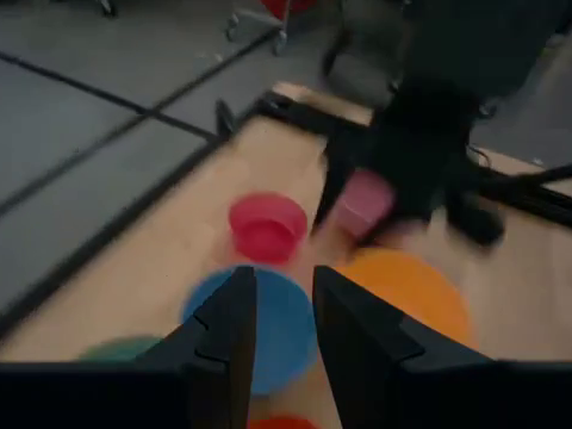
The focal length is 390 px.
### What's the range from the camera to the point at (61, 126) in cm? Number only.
198.7

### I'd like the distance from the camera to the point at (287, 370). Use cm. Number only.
44.0

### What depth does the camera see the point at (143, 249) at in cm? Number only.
54.8

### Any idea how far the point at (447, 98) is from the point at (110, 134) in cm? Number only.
206.0

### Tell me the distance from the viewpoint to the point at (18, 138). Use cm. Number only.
185.5

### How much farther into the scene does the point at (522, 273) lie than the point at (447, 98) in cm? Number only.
36.7

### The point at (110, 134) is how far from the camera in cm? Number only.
200.3

